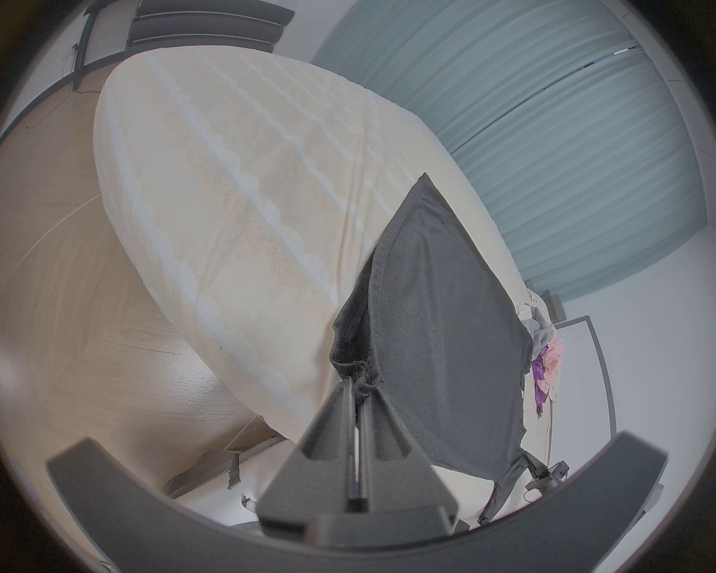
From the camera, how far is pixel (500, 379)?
29.1 cm
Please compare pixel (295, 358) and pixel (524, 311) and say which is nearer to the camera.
Pixel (295, 358)
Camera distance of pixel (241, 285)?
10.8 cm
